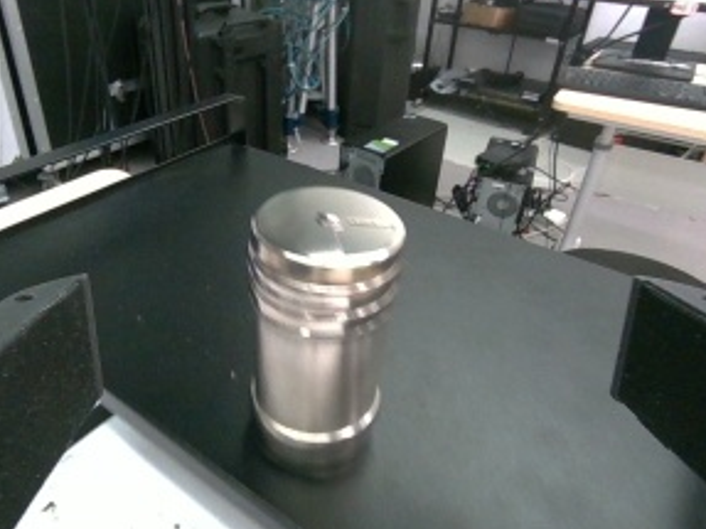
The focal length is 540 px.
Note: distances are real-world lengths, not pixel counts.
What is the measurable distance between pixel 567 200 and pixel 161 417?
2222 millimetres

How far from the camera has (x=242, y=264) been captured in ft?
0.84

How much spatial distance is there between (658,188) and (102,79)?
1814 mm

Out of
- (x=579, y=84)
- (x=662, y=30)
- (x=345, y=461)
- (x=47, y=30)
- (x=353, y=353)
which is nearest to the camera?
(x=353, y=353)

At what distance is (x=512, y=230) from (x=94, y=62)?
4.989 feet

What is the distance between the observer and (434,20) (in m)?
2.85

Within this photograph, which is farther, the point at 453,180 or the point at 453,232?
the point at 453,180

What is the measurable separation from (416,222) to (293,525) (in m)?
0.19

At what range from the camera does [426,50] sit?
3.01 meters

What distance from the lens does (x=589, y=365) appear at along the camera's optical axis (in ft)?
0.73

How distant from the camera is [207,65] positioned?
5.645ft

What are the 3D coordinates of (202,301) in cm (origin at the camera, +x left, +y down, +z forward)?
(6.6, 1.6, 23.2)

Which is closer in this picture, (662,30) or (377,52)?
(662,30)

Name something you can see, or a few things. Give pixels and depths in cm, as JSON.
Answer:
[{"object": "metal cylinder", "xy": [328, 326], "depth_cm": 13.6}]

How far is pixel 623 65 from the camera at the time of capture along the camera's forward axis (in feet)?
4.32

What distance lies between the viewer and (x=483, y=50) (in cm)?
301.5

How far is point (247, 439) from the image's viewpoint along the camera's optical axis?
0.577 ft

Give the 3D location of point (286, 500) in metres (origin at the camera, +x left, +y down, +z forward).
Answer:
(0.020, 0.071, 0.159)
